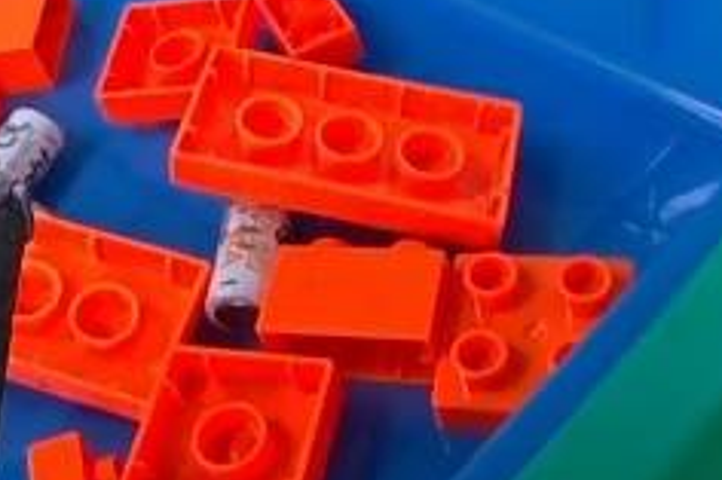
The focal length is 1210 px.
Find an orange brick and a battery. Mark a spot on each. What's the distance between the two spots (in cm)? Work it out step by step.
Orange brick: pixel (22, 16), depth ≈ 27.7 cm
Battery: pixel (255, 230), depth ≈ 21.6 cm
Gap in the image plane ≈ 7.0 cm
Depth gap = 27.7 − 21.6 = 6.1 cm
Total distance = √(gap in the image plane² + depth gap²) = √(7.0² + 6.1²) = 9.3 cm
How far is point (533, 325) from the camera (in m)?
0.190
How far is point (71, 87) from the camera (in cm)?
27.5
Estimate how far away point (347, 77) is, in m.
0.222
